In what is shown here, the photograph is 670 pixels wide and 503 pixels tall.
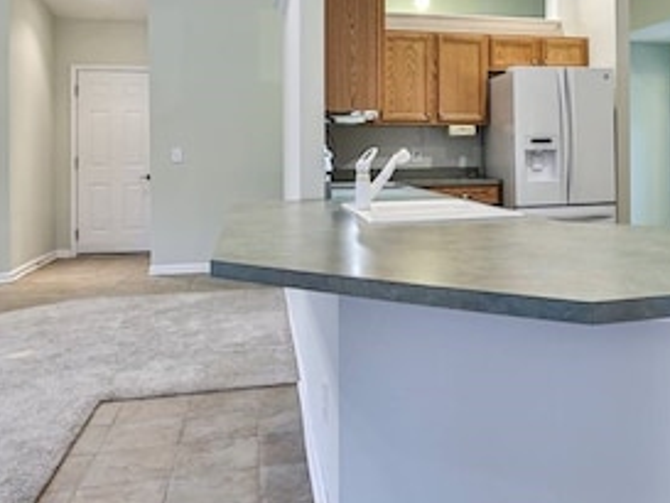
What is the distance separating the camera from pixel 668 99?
24.3ft

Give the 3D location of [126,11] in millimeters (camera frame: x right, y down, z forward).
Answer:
(-2239, -2692, 7971)

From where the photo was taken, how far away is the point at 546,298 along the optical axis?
3.43ft

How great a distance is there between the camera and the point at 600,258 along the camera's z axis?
1354 mm

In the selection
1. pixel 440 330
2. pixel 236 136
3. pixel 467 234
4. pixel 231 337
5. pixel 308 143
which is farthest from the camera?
pixel 236 136

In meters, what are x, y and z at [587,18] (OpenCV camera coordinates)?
(1.99, -1.83, 5.03)

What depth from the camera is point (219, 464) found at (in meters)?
2.69

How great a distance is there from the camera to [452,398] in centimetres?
148

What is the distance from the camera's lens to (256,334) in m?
4.47

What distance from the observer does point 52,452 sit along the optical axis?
291 cm

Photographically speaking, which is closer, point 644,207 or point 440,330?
point 440,330

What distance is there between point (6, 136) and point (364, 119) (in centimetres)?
353

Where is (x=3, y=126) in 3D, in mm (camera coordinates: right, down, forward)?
(-2791, -1135, 6597)

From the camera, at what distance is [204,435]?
118 inches

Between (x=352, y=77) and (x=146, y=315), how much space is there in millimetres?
2390

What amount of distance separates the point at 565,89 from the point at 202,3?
3.65m

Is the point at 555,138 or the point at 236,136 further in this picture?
the point at 236,136

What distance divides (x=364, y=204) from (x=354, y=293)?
1.13m

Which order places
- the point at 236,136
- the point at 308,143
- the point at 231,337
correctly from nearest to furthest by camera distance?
the point at 308,143, the point at 231,337, the point at 236,136

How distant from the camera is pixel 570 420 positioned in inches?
52.3

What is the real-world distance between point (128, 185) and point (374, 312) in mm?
7345

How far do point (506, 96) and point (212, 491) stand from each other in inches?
130

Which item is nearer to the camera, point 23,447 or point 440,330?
point 440,330
